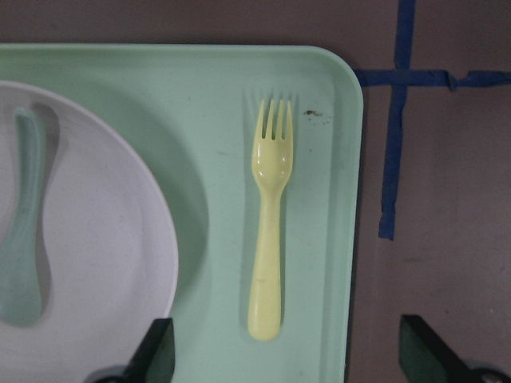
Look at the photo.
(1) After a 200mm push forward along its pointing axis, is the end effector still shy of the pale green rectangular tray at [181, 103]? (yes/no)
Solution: no
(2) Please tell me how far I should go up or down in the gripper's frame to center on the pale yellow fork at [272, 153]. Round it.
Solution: up 8cm
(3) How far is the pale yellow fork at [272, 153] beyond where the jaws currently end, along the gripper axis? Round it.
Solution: 7cm
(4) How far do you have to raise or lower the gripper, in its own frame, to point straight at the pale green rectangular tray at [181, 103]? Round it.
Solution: up 11cm
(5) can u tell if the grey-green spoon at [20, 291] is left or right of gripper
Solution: left
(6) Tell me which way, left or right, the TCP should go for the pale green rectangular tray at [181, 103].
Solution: left
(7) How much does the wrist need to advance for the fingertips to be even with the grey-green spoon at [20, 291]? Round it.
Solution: 8cm
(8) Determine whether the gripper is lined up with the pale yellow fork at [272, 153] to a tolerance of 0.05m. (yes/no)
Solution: no
